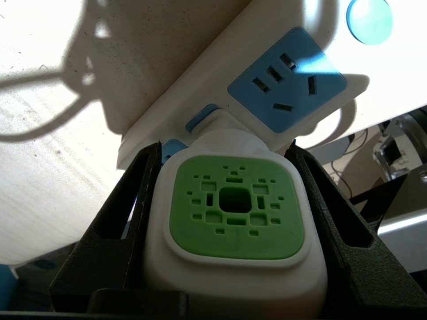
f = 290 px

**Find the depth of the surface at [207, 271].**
6.8 centimetres.

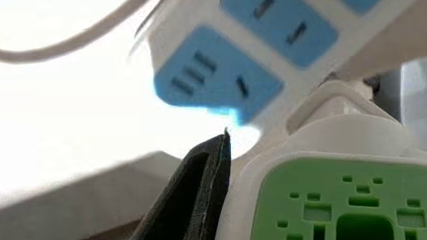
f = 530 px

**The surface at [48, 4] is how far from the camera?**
20.9 centimetres.

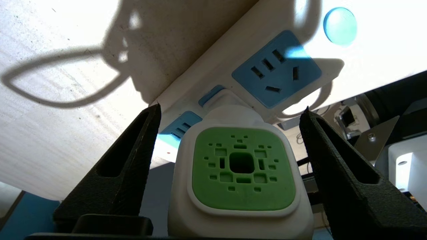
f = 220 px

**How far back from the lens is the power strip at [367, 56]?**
14.9 centimetres.

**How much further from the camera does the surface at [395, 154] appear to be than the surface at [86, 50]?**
16.9 centimetres.

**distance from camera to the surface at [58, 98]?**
15.8 centimetres.

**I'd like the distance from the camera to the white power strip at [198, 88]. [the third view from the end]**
13.0 centimetres.

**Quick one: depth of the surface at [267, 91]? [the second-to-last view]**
18.2 centimetres.

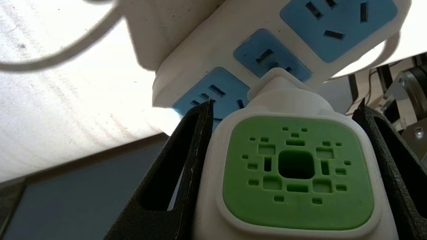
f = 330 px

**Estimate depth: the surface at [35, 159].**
24.6 centimetres.

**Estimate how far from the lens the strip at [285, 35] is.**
13.2 centimetres.

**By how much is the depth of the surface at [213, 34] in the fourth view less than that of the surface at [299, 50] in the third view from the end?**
2.8 centimetres.

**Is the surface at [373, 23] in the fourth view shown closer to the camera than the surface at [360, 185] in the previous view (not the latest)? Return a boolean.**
False

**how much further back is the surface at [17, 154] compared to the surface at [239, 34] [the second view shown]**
9.2 centimetres.

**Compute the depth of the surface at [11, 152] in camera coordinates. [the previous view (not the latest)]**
20.0 centimetres.

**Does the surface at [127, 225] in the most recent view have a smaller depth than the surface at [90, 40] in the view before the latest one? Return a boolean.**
True

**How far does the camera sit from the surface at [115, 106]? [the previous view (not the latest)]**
16.6 centimetres.

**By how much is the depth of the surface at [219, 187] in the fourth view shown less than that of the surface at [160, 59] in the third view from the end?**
10.6 centimetres.

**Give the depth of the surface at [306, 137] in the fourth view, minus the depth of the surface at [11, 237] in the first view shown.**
-15.6 centimetres.

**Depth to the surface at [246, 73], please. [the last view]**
14.6 centimetres.

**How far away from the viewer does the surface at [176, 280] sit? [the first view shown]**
6.7 centimetres.

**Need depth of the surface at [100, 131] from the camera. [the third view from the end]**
24.9 centimetres.

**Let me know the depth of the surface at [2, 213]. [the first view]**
21.6 centimetres.

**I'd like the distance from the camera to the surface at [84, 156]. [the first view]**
17.9 centimetres.

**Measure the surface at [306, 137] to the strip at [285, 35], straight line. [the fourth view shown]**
6.3 centimetres.

